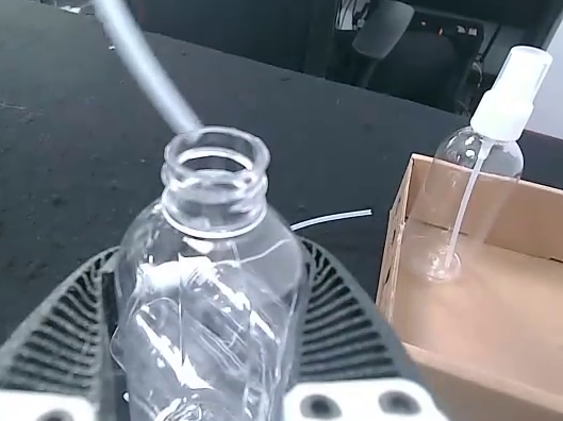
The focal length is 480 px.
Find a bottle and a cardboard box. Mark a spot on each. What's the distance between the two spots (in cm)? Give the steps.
Bottle: at (481, 153), depth ≈ 28.2 cm
Cardboard box: at (481, 332), depth ≈ 28.6 cm
Gap across the image ≈ 10.5 cm
Depth gap = 28.6 - 28.2 = 0.4 cm
Straight-line distance = √(gap across the image² + depth gap²) = √(10.5² + 0.4²) = 10.5 cm
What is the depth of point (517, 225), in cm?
32.8
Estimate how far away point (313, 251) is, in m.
0.118
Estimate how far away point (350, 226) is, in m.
0.344
